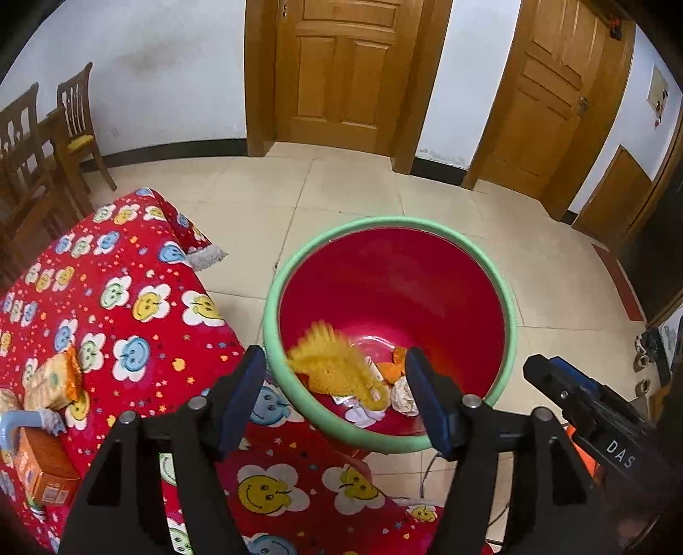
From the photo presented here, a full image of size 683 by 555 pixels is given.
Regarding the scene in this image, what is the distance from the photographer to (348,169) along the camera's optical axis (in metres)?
1.399

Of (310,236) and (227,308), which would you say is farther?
(310,236)

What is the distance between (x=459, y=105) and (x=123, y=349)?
1.564 m

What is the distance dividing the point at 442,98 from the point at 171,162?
1.692m

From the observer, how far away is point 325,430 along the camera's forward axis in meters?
0.163

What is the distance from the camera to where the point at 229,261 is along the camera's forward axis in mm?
932

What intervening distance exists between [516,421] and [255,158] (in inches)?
65.53

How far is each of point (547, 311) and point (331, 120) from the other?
1606 mm

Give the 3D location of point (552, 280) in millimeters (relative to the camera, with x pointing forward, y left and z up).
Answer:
(1066, -1147, 13)

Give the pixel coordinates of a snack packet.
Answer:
[53,377]

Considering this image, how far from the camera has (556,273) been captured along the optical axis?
110.5 cm

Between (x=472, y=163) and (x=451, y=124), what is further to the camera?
(x=472, y=163)

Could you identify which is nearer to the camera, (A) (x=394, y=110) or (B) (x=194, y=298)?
(B) (x=194, y=298)

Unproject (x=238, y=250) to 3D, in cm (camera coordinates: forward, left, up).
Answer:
(96.8, 39.0, 12.4)

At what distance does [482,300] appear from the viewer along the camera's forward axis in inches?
10.50

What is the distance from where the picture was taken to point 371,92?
1242 millimetres

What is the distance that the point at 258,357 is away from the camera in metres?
0.103

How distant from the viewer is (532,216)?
142.5 cm
